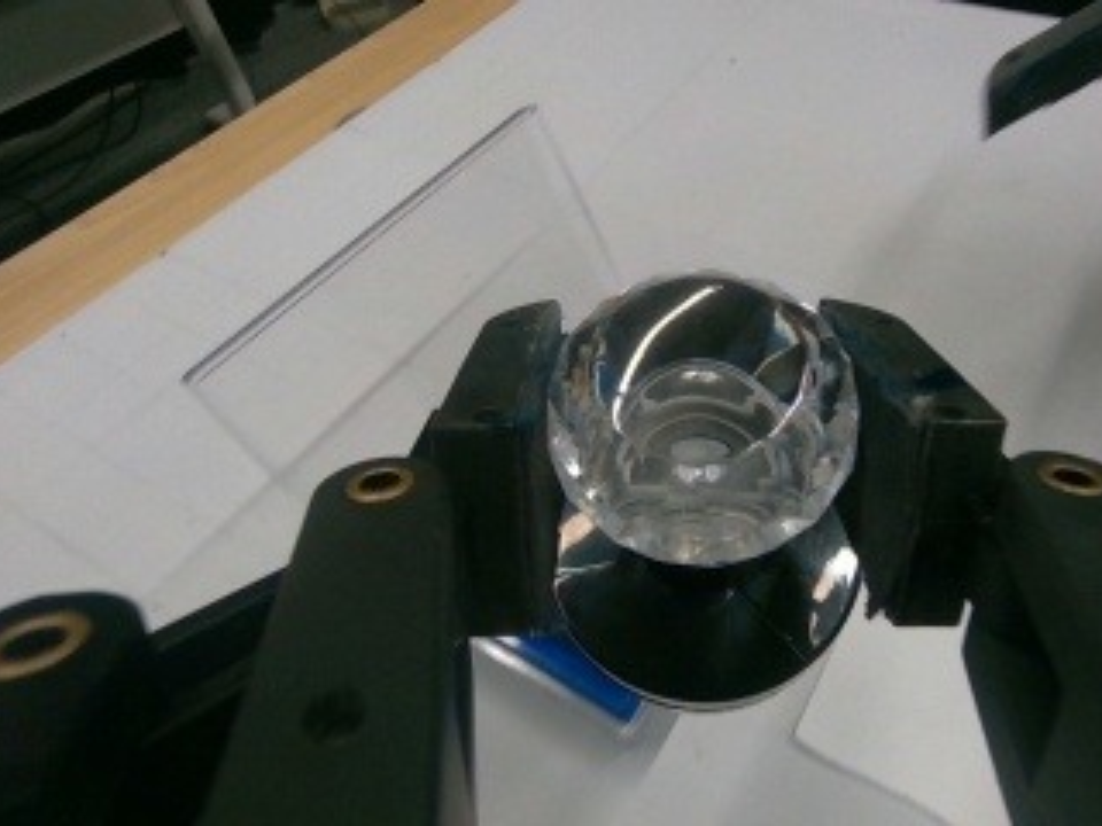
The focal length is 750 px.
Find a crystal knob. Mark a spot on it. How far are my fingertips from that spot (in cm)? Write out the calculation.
Where the fingertips would meet: pixel (684, 381), depth ~ 10.8 cm
Crystal knob: pixel (704, 404), depth ~ 9.3 cm
Ahead = object depth - fingertip depth = 9.3 - 10.8 = -1.5 cm
Right of the fingertips ~ 0.2 cm
Down from the fingertips ~ 0.3 cm
Straight-line distance = sqrt(ahead**2 + right**2 + down**2) = sqrt((-1.5)**2 + 0.2**2 + 0.3**2) = 1.5 cm
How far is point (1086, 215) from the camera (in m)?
0.34
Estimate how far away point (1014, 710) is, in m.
0.07
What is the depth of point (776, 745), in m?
0.21
